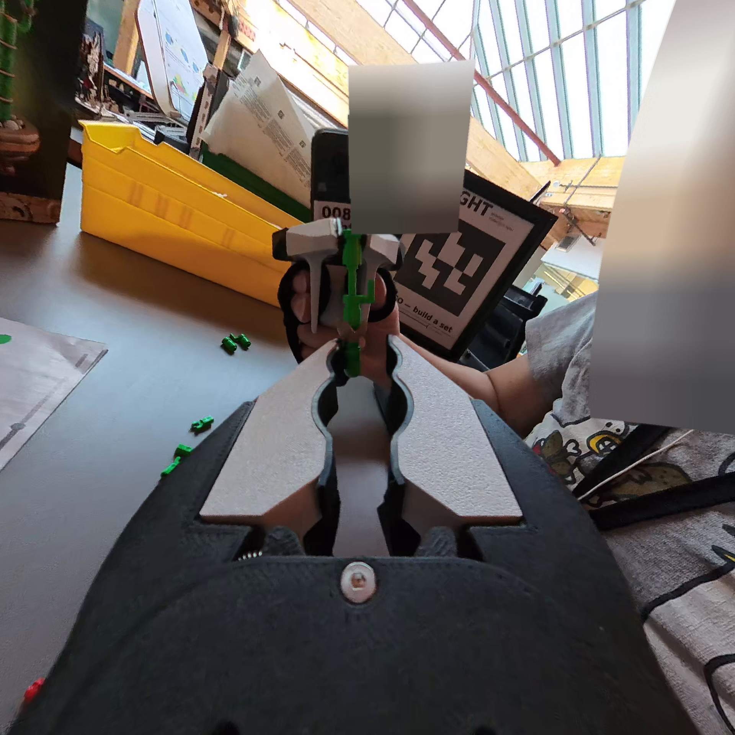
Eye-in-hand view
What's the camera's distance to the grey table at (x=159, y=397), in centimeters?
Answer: The camera is 20.9 centimeters from the grey table at (x=159, y=397).
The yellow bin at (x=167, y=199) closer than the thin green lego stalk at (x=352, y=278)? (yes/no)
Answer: no
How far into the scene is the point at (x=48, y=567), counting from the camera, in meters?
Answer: It's roughly 0.117 meters from the lens.
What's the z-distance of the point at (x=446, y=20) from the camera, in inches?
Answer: 192.7 inches or so.
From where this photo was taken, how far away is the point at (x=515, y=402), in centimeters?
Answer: The point at (x=515, y=402) sits about 38.1 centimeters away.
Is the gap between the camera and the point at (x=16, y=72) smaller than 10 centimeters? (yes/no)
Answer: no
